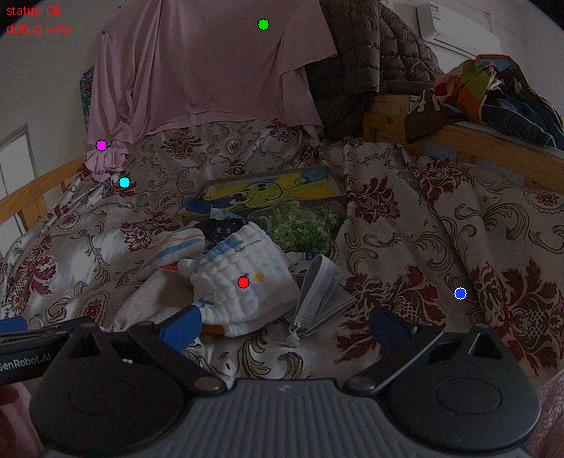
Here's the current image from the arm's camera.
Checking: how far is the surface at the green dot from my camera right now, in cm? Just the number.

96.4

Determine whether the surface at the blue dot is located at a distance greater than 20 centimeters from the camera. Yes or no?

Yes.

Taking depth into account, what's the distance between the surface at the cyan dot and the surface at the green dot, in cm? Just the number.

101.8

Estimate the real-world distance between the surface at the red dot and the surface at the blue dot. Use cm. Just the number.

27.7

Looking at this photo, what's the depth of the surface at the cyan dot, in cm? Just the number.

74.3

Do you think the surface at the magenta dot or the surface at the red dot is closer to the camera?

surface at the red dot

